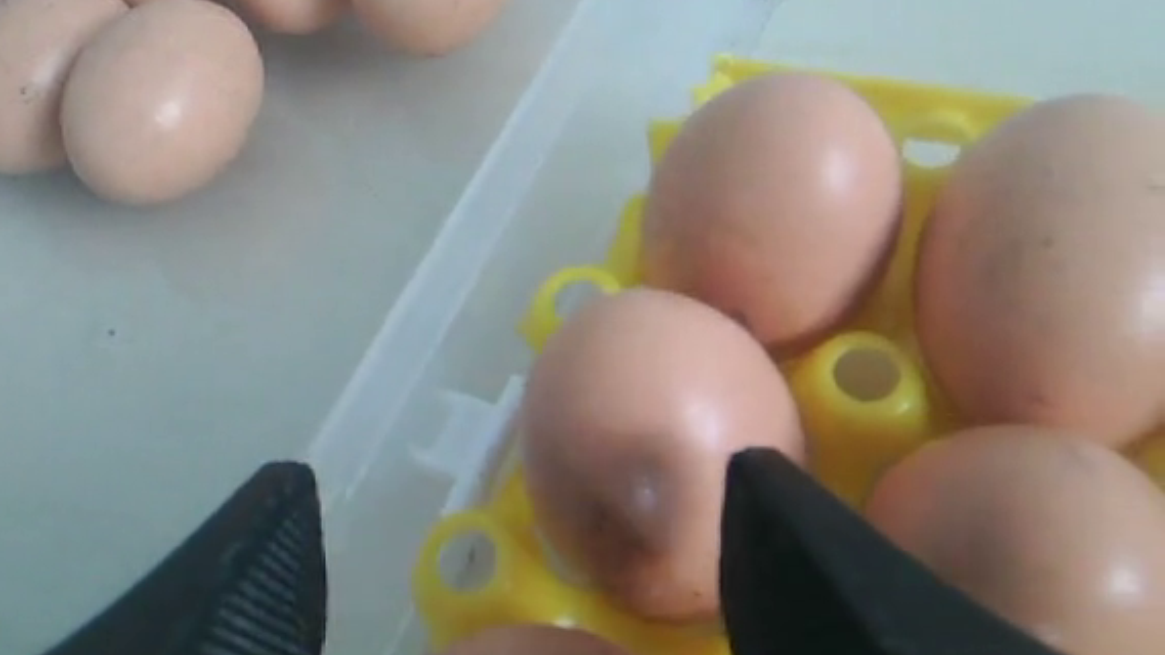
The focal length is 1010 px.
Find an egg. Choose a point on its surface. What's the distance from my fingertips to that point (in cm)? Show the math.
Where the fingertips would meet: at (520, 532), depth ≈ 12.0 cm
Egg: at (652, 443), depth ≈ 13.6 cm
Ahead = object depth - fingertip depth = 13.6 - 12.0 = 1.6 cm
Right of the fingertips ≈ 1.8 cm
Down from the fingertips ≈ -0.8 cm
Total distance = √(ahead² + right² + down²) = √(1.6² + 1.8² + (-0.8)²) = 2.5 cm
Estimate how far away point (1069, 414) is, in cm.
13.8
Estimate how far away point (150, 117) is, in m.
0.231
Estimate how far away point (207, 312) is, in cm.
25.1
